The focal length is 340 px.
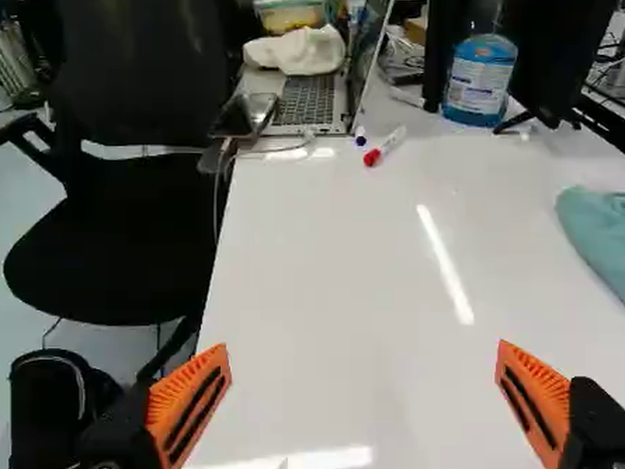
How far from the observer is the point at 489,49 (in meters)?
0.523

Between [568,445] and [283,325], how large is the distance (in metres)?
0.236

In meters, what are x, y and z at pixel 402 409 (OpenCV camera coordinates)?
(0.065, 0.129, 0.227)

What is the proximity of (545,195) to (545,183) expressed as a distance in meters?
0.034

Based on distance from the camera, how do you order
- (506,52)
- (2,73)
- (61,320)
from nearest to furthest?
(506,52)
(61,320)
(2,73)

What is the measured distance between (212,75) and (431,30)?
43.7 centimetres

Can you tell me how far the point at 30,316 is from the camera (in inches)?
54.90

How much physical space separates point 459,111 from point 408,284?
0.411 metres

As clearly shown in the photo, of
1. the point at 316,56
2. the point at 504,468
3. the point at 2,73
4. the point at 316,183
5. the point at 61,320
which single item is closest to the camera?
the point at 504,468

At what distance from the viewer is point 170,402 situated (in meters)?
0.134

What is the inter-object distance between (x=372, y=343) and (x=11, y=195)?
8.261 ft

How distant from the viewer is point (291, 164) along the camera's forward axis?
52.4 centimetres

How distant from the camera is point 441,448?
0.202 meters

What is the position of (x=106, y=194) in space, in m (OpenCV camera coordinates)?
(-0.484, -0.088, 0.891)

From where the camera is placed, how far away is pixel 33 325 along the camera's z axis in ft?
4.464

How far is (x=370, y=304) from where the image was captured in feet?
1.009

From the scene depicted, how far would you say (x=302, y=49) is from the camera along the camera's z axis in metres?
0.771

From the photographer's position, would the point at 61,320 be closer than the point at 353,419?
No

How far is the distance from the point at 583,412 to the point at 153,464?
146 mm

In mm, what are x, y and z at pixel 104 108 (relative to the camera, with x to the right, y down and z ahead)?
(-432, -259, 813)

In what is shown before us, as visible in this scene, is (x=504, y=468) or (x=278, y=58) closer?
(x=504, y=468)

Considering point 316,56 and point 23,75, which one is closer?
point 316,56

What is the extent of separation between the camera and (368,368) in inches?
10.10
